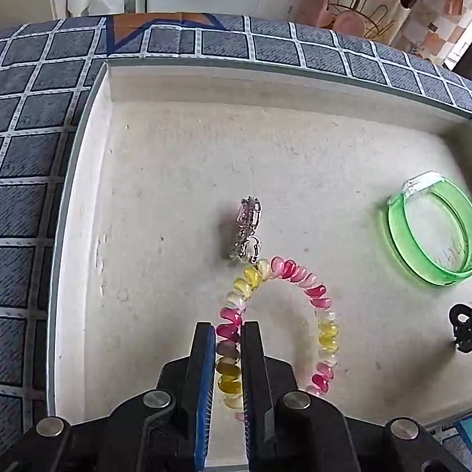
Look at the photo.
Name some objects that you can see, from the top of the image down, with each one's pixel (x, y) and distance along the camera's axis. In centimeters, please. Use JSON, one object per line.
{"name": "silver hair clip", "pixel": [246, 248], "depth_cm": 16.9}
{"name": "colorful beaded bracelet", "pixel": [229, 383], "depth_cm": 11.5}

